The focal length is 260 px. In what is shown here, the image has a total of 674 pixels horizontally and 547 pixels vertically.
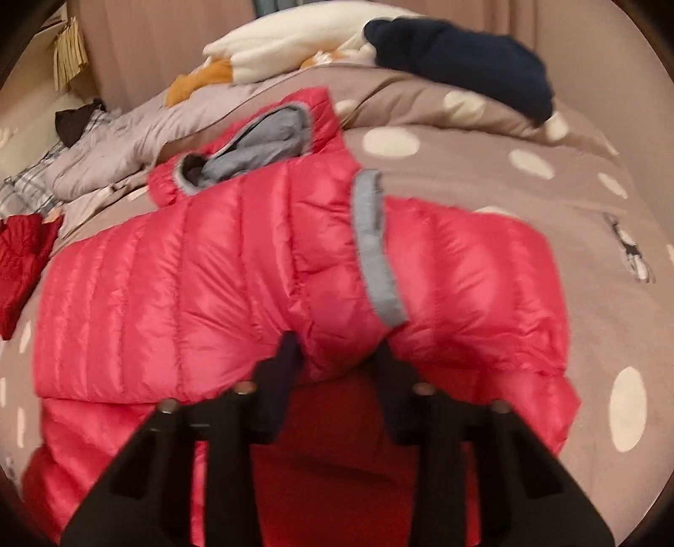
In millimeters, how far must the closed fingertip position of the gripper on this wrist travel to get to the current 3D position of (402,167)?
193

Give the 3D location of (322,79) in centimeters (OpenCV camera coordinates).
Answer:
(-1.9, -25.0, 26.1)

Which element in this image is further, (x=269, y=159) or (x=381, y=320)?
(x=269, y=159)

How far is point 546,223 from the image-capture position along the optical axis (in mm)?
175

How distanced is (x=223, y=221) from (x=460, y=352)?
0.472ft

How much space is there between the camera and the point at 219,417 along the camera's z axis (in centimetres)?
6.2

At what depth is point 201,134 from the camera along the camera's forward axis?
29.1cm

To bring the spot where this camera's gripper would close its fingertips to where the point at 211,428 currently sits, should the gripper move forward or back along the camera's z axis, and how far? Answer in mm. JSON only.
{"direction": "back", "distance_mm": 72}

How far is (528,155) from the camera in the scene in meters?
0.249

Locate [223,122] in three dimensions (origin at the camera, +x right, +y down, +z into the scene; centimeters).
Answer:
(-15.3, -20.5, 27.9)

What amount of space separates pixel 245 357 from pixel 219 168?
0.621 ft

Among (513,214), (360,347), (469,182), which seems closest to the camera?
(360,347)

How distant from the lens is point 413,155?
0.252m

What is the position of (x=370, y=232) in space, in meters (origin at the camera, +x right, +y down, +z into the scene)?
(0.015, -0.020, 0.119)

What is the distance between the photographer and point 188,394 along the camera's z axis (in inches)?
4.17

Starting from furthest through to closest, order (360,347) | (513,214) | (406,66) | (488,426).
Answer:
(406,66), (513,214), (360,347), (488,426)

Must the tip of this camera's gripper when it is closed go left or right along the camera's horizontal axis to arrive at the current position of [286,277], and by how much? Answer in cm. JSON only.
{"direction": "left", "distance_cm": 2.5}

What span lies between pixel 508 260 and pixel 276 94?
0.314m

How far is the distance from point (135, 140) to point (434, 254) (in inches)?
20.93

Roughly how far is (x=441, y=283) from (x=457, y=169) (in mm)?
173

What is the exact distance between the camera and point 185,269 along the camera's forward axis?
131 millimetres

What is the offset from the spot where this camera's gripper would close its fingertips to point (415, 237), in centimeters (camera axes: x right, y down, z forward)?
(3.9, -5.6, 0.1)

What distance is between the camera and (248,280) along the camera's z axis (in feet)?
0.414

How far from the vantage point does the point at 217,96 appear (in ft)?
0.968

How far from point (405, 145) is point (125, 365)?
0.329m

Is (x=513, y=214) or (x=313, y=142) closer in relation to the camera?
(x=513, y=214)

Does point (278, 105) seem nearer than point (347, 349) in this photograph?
No
